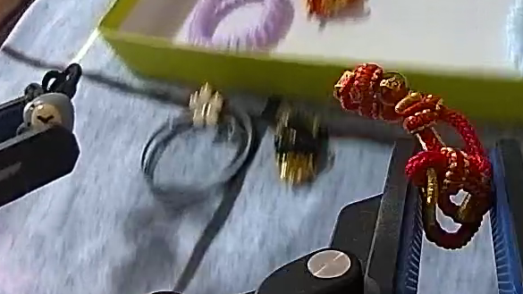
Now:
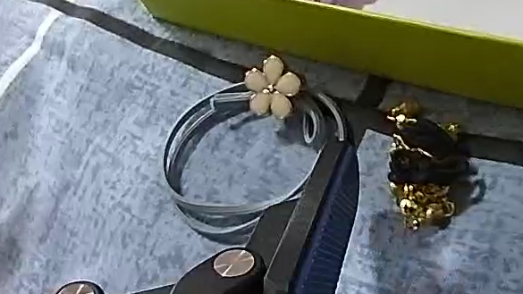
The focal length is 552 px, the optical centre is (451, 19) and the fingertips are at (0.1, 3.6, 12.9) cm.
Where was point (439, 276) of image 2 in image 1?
[304, 219]
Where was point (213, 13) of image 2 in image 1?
[171, 66]
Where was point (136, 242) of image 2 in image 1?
[124, 219]
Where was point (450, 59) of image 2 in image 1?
[318, 81]
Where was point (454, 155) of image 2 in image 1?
[316, 138]
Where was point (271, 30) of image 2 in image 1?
[209, 74]
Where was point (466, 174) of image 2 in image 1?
[324, 149]
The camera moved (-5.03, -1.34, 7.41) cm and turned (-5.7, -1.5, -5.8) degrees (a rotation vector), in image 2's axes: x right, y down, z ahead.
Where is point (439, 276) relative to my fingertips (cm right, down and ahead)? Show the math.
In image 1: (304, 219)
Lens distortion: noticeable, but triangulation still works here
With the camera's turn undone = (304, 219) rotated by (5.7, 1.5, 5.8) degrees = (307, 143)
Shift in y = 143 − 276 = -133 px
Pixels from centre = 143 − 19 = 124 px
Depth = (focal length × move down − pixels from centre × move ahead) ÷ shift = (552 × (-1.34) − 124 × 7.41) ÷ (-133) = (-739.68 − 918.84) ÷ (-133) = -1658.52 ÷ (-133) = 12.5 cm
Right of the camera ≈ -0.3 cm
Down from the camera ≈ 6.3 cm
Offset = (right, down, depth) − fingertips = (-0.3, 6.3, 12.5) − (0.1, 3.6, 12.9) = (-0.4, 2.7, -0.4) cm
If I closed now, would that point be between the fingertips? no
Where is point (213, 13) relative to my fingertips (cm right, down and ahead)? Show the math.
In image 1: (171, 66)
Lens distortion: too large to triangulate
Depth by eye ≈ 15.9 cm
Right of the camera ≈ -7.3 cm
Down from the camera ≈ -0.2 cm
Offset = (right, down, depth) − fingertips = (-7.3, -0.2, 15.9) − (0.1, 3.6, 12.9) = (-7.4, -3.8, 3.0) cm
If I closed now, would that point be between the fingertips? no
